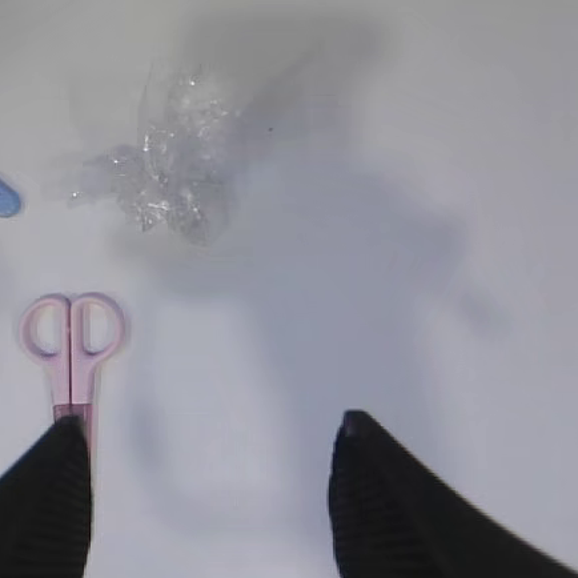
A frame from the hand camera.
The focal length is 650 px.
> Hey, is the hand aimed at the pink scissors to within about 0.05 m?
a. Yes
b. No
b
> What's the along-axis gap between the gripper tips and the pink scissors?
a. 0.185 m
b. 0.132 m
c. 0.261 m
d. 0.368 m
a
